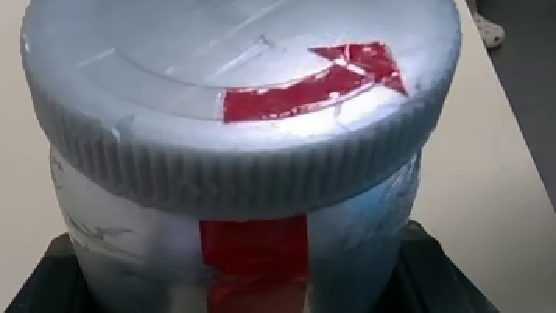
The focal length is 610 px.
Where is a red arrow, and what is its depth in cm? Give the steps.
Location: (362, 66)
Opposite edges: (225, 96), (396, 65)
Apparent size = √((396 - 225)² + (96 - 65)²) = 174 px
Real size ≈ 1.9 cm
Distance from the camera = focal length · real size / apparent size = 610 · 1.9 / 174 = 6.7 cm
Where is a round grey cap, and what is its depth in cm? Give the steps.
Location: (246, 63)
Opposite edges: (24, 63), (455, 63)
Apparent size = 455 - 24 = 431 px
Real size ≈ 4.9 cm
Distance from the camera = focal length · real size / apparent size = 610 · 4.9 / 431 = 6.9 cm
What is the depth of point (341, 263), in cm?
7.7
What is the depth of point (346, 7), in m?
0.07
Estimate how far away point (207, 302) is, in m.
0.08
